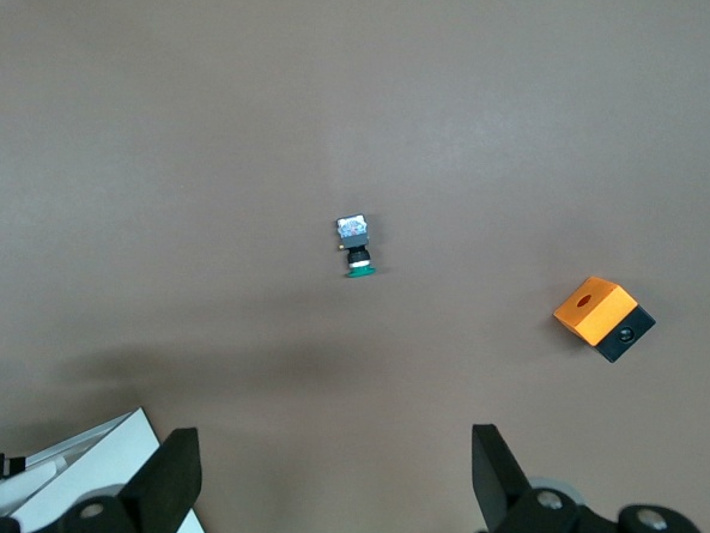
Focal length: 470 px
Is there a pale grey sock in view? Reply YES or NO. NO
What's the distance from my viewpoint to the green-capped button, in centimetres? 59.6
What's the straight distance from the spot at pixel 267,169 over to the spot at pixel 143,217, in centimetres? 18.4
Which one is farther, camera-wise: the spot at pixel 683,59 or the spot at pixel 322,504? spot at pixel 322,504
